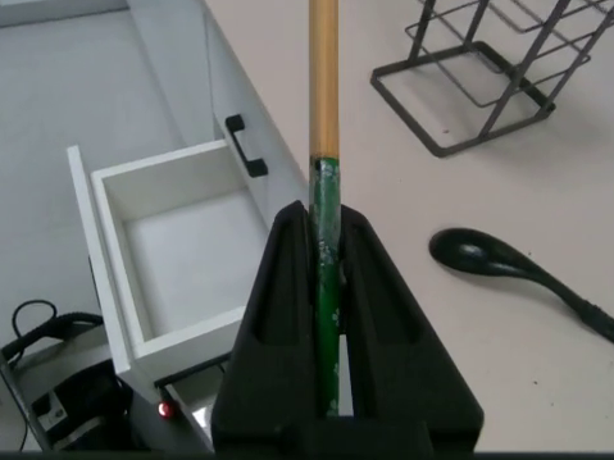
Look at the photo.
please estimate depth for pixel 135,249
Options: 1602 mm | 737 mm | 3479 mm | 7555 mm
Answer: 737 mm
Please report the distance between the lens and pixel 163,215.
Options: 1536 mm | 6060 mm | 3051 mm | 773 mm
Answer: 773 mm
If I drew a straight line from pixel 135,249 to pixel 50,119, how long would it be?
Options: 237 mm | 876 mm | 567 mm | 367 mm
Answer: 876 mm
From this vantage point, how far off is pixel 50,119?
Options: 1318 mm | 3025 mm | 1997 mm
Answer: 1318 mm
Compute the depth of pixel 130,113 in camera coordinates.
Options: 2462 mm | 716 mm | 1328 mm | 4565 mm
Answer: 1328 mm
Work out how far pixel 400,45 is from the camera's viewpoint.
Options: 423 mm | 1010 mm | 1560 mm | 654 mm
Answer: 423 mm
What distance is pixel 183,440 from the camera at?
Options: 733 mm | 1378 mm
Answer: 733 mm
